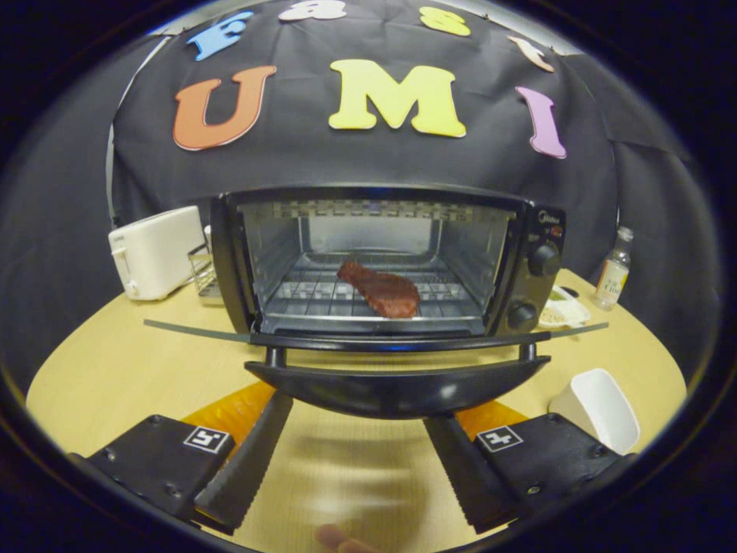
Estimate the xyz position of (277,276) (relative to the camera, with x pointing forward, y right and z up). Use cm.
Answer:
(29.8, -11.4, 0.0)

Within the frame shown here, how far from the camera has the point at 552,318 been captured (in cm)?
31.0

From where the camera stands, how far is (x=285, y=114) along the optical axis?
0.459 m

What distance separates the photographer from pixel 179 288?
397 millimetres

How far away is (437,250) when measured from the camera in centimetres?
43.2

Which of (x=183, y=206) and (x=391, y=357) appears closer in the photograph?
(x=391, y=357)

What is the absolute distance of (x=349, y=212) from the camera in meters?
0.223

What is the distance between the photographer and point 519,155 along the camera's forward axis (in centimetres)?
53.0

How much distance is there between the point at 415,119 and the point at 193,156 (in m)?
0.588

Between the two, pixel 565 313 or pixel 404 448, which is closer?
pixel 404 448

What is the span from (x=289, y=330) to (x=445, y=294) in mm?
197

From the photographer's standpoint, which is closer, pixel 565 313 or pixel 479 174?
pixel 565 313

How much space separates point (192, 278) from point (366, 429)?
47.7cm

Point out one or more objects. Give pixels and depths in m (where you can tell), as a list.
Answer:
- orange mat (232, 408): 0.089 m
- white cup (598, 408)
- small wire rack (206, 271)
- black toaster oven (387, 261): 0.418 m
- white dish (564, 312): 0.318 m
- white toaster (155, 252): 0.321 m

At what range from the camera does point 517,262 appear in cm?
20.9

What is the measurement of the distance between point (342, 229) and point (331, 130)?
31.6 cm

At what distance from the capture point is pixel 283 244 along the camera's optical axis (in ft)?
1.054

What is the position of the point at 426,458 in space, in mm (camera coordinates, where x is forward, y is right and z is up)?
(142, 50, -167)
